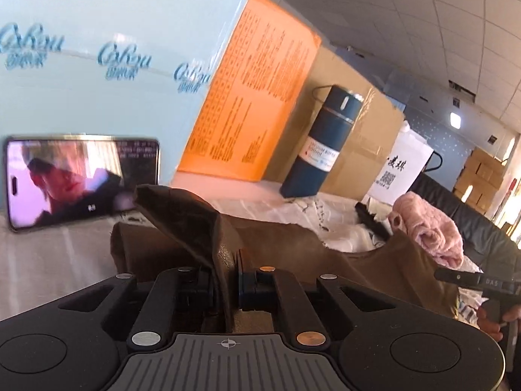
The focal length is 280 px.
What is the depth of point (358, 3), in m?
2.757
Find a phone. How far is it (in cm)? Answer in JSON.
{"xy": [58, 179], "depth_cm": 18.8}
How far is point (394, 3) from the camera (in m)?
2.254
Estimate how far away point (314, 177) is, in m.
0.454
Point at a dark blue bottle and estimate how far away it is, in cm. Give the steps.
Location: (332, 126)
Endpoints: (306, 138), (338, 154)
Size in the image = sqrt((338 - 306)^2 + (154 - 138)^2) = 36 px
Physical size: about 5.9 cm
Depth = focal length * physical size / size in the image = 280 * 5.9 / 36 = 45.9 cm
